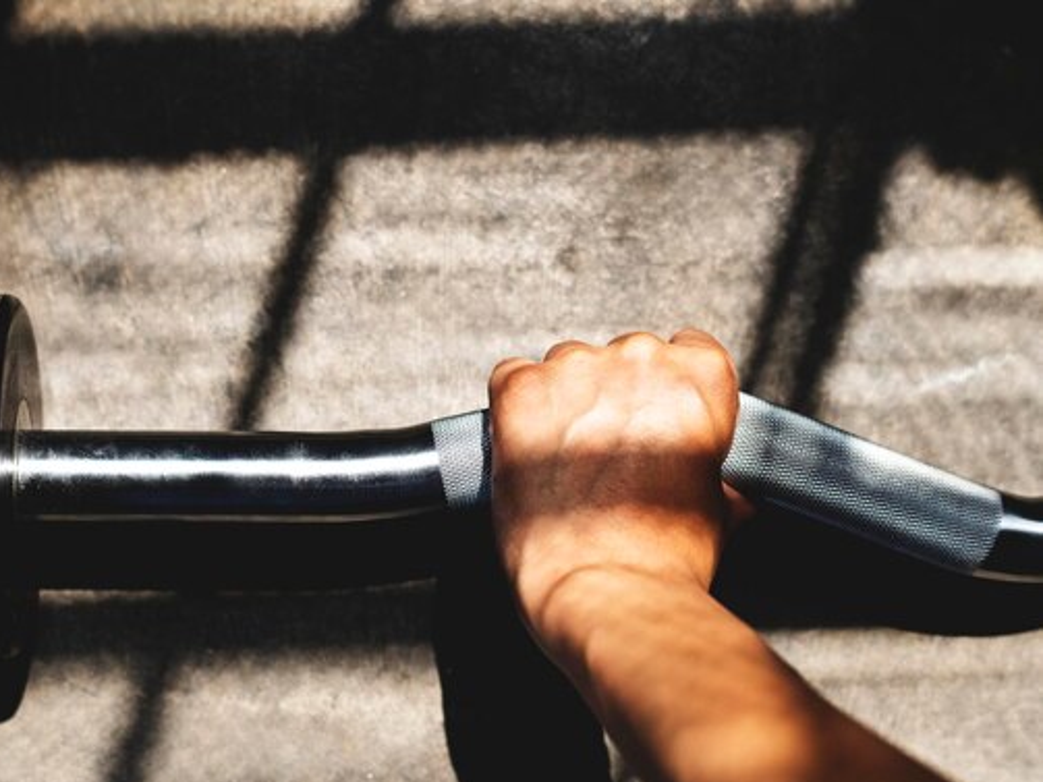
Is the knurled grip more than 2 cm wide, edge to edge?

Yep.

I need the length of the knurled grip. In centimetres, please.

Roughly 21.0 cm.

